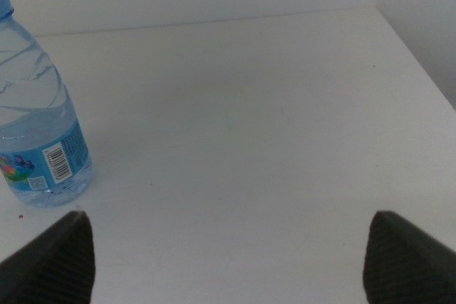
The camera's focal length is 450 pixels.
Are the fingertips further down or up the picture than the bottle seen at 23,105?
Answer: Down.
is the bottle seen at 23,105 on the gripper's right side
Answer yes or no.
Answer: No
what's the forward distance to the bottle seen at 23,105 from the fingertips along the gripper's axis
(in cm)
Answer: Approximately 18.9 centimetres.
